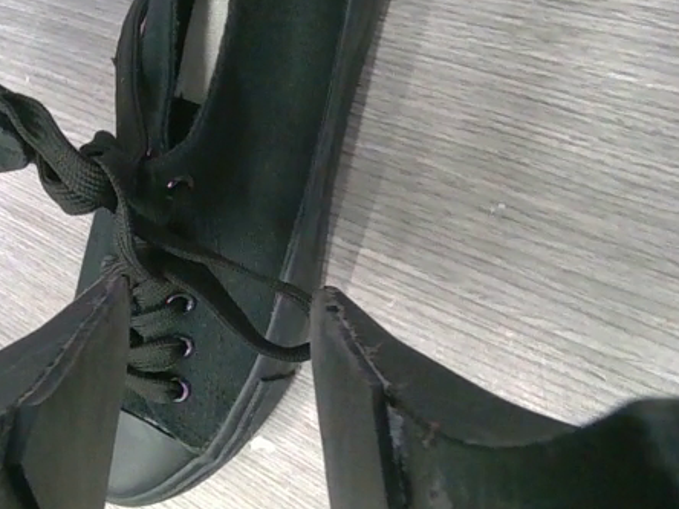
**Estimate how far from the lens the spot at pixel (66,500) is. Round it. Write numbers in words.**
nine centimetres

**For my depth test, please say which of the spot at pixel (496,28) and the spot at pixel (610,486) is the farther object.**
the spot at pixel (496,28)

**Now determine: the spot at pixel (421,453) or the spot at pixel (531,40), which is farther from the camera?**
the spot at pixel (531,40)

